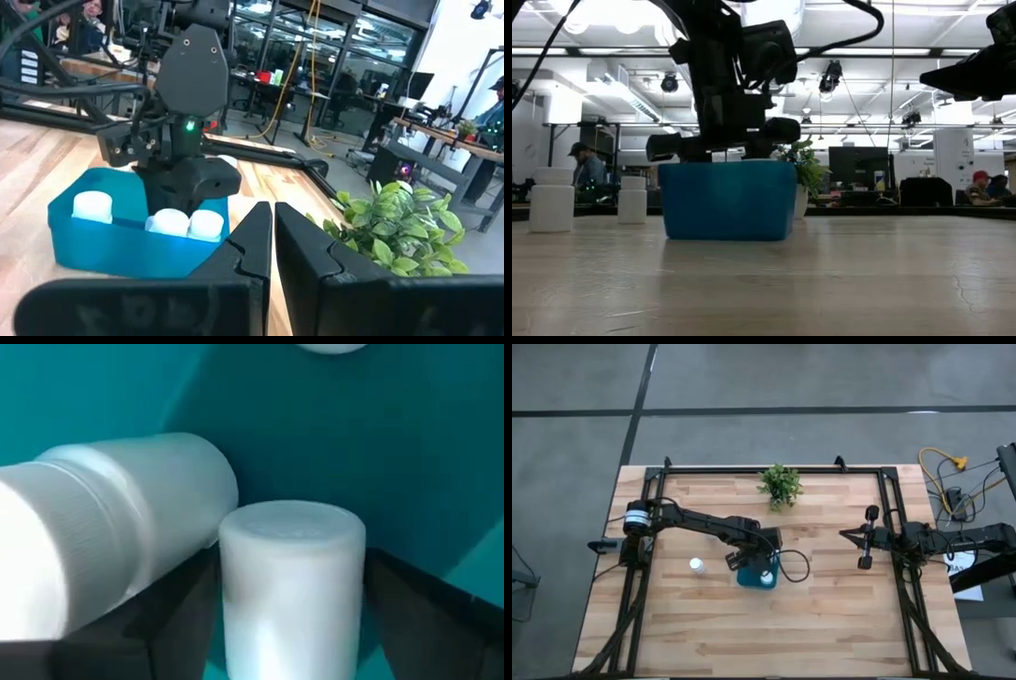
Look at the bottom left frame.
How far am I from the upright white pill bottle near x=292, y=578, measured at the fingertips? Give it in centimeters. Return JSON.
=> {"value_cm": 2.3}
